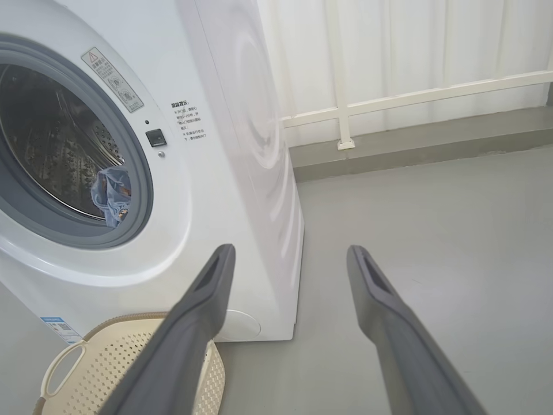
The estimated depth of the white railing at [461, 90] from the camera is 1133 mm.
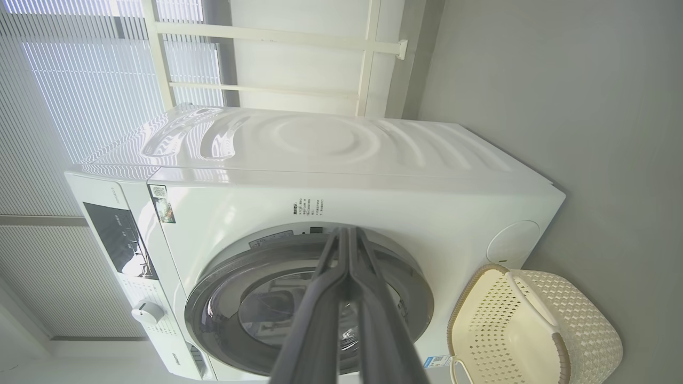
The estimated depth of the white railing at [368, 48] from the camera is 1102 mm.
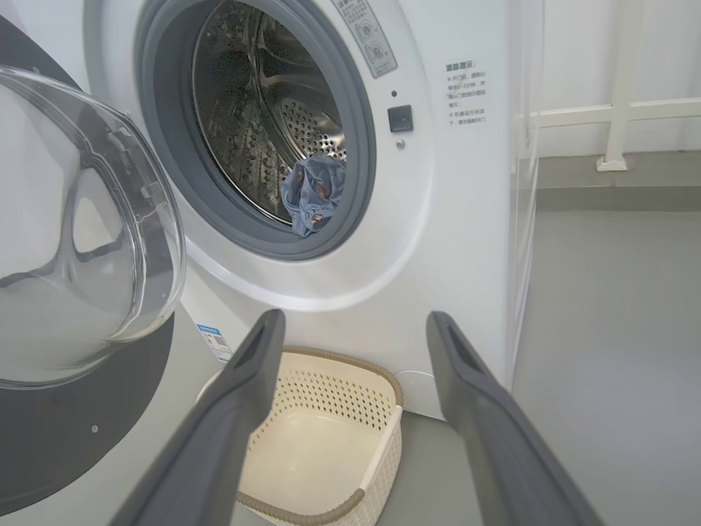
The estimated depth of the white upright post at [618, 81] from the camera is 973 mm.
